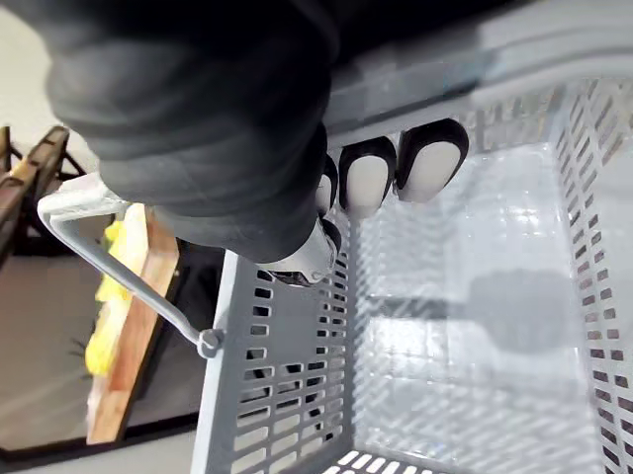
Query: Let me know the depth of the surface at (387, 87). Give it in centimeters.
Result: 6.3cm.
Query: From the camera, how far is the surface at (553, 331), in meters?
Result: 0.250m.
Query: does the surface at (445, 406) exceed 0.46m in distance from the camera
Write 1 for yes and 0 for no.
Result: 0
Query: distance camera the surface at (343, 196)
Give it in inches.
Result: 4.2in.
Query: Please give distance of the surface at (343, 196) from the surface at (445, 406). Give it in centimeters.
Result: 26.5cm.
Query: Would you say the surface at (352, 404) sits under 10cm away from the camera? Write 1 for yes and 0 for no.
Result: 0
